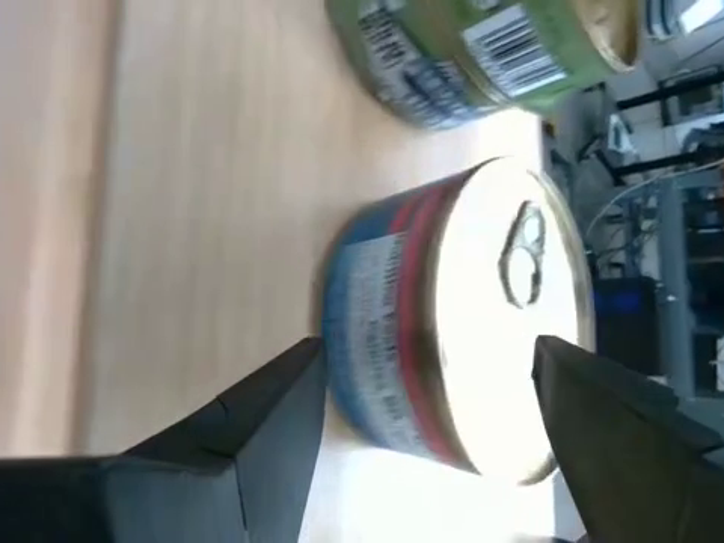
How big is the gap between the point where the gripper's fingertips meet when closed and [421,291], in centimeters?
1.5

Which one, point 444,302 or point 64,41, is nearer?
point 444,302

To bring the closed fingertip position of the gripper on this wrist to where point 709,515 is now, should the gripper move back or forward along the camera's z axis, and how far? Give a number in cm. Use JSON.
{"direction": "back", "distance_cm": 5.5}

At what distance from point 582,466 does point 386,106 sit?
4.82 inches

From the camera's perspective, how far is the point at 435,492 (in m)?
0.16

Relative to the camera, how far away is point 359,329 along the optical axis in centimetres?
12.3

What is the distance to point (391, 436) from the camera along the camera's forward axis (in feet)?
0.41

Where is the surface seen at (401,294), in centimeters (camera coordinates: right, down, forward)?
(1.0, 0.6, 11.5)

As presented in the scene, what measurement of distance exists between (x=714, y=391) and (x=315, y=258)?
291.9 centimetres

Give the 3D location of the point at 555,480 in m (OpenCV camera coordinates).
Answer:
(0.090, 0.097, 0.221)

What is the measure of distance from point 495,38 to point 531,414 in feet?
0.33

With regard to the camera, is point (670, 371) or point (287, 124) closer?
point (287, 124)

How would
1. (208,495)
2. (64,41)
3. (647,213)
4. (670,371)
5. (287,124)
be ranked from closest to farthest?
(208,495), (287,124), (64,41), (670,371), (647,213)

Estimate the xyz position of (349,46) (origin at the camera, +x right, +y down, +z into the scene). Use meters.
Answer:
(-0.004, -0.068, 0.148)

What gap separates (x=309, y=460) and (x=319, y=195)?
73 millimetres

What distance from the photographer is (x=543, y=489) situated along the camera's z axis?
21.5 centimetres

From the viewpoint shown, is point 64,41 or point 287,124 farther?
point 64,41

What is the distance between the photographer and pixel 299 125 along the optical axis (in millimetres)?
134

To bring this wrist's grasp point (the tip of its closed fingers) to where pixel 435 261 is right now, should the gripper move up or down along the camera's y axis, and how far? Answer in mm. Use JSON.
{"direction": "up", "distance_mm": 21}

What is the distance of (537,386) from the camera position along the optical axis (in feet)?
0.33

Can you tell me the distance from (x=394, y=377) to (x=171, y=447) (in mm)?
63

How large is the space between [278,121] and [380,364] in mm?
68

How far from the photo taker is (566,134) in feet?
9.40

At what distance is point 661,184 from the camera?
2.62 metres

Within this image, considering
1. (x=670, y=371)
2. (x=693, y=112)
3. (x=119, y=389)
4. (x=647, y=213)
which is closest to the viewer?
(x=119, y=389)

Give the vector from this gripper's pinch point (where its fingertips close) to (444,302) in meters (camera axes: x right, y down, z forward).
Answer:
(0.001, -0.012, 0.001)

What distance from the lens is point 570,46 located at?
123mm
